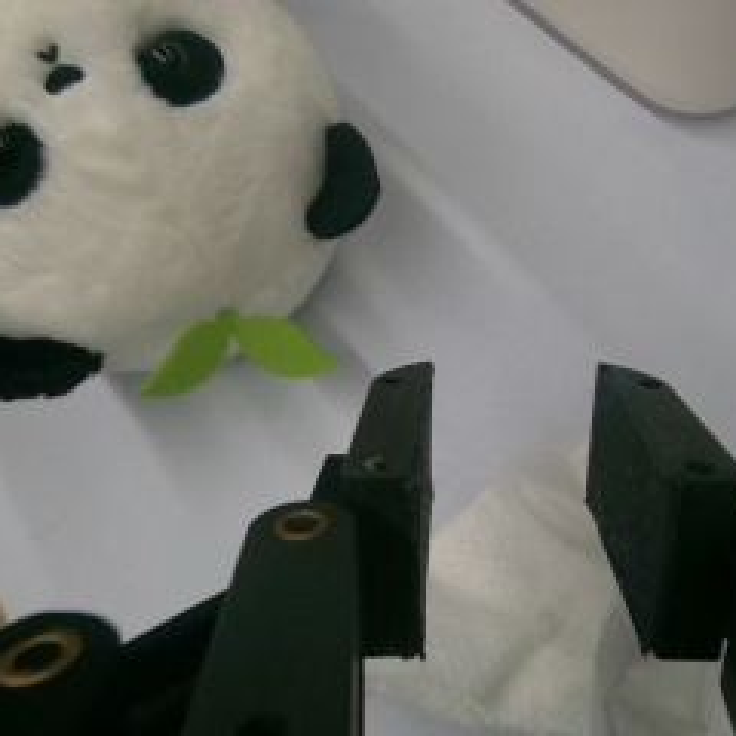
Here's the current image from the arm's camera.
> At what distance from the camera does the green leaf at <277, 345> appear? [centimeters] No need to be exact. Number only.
20
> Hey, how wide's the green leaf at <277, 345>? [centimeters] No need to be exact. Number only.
2
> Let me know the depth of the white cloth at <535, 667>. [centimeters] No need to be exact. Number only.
19
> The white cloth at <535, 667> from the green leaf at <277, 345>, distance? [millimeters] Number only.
121
